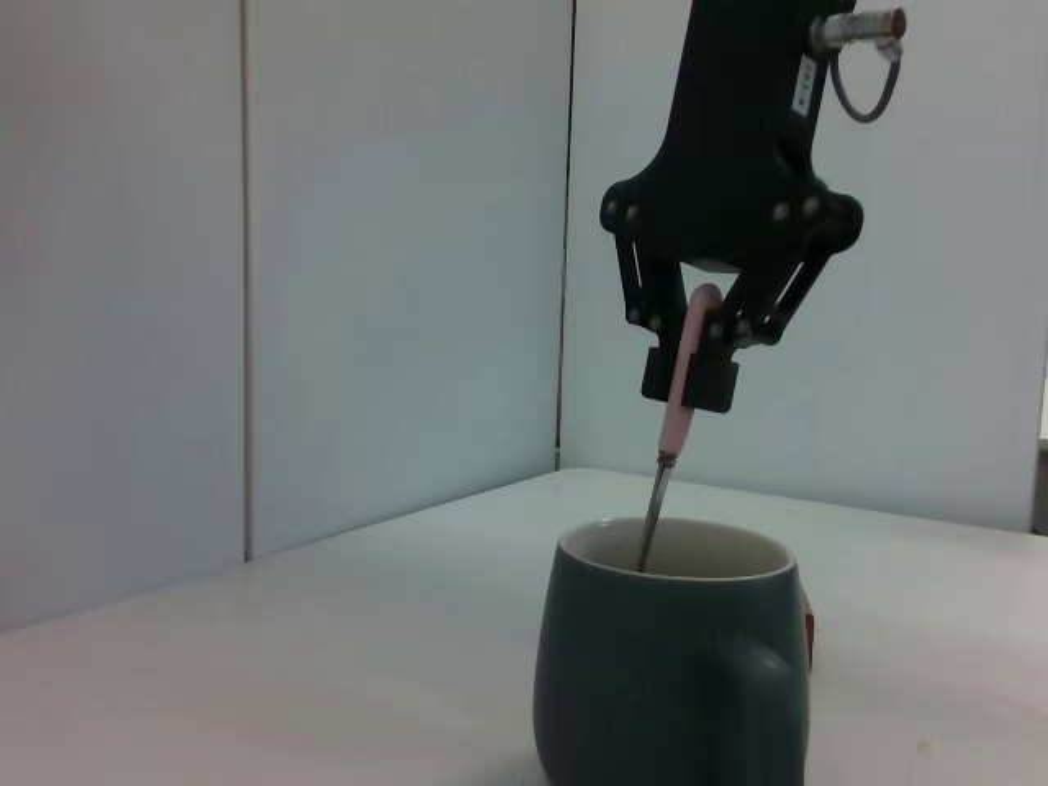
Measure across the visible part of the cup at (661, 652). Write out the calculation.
Real span ≈ 8.2 cm
Edge pixels: (539, 652), (806, 652)
Apparent span = 806 − 539 = 267 px
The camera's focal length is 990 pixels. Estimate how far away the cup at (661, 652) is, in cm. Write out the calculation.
Distance from the camera = focal length × real span ÷ apparent span = 990 × 8.2 ÷ 267 = 30.4 cm
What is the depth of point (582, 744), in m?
0.300
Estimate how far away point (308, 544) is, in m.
0.654
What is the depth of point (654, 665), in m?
0.286
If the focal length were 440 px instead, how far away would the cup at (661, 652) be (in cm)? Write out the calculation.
Distance from the camera = focal length × real span ÷ apparent span = 440 × 8.2 ÷ 267 = 13.5 cm
